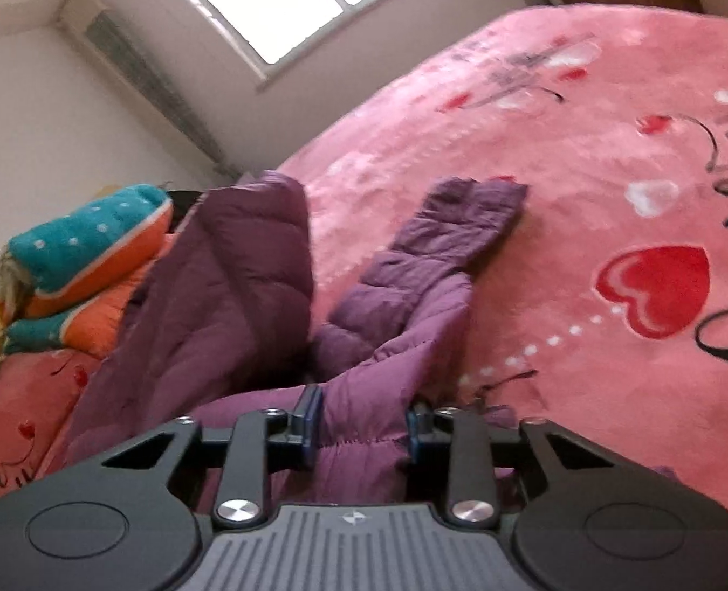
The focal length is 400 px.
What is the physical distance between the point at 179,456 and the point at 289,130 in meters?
2.609

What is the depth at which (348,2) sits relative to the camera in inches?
77.01

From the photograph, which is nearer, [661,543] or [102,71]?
[661,543]

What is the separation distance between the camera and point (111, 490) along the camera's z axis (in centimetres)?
5.5

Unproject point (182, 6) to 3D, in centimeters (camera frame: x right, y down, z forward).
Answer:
(-117.1, -188.6, 190.0)

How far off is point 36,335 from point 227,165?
2.087 meters

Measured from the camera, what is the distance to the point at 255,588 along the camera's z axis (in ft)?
0.136

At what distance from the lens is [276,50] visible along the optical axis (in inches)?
85.36

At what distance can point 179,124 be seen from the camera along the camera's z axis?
2372mm

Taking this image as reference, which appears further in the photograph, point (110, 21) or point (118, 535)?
point (110, 21)

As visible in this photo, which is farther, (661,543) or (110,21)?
(110,21)

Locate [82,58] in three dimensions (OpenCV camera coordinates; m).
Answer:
(-2.046, -1.757, 1.999)

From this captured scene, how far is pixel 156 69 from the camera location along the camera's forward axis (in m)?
2.169

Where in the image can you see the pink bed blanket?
(623,182)

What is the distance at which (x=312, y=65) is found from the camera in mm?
2145

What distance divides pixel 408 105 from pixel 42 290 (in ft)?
3.062

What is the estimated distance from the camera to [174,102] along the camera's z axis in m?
2.302

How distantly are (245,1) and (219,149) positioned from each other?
1.046 meters
